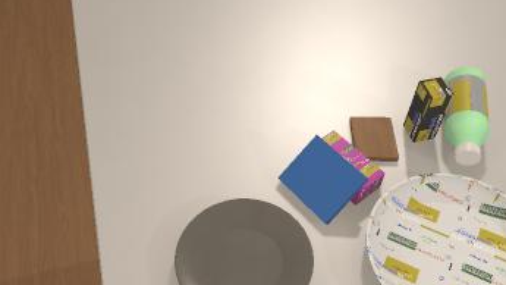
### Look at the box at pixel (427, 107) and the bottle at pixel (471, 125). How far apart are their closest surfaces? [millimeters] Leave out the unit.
6

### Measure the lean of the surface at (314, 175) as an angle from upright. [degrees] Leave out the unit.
58

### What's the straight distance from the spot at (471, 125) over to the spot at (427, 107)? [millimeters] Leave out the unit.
62

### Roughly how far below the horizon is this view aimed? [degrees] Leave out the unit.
50

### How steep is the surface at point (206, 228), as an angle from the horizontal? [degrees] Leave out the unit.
23

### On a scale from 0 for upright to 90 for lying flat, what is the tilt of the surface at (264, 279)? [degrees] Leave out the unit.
90

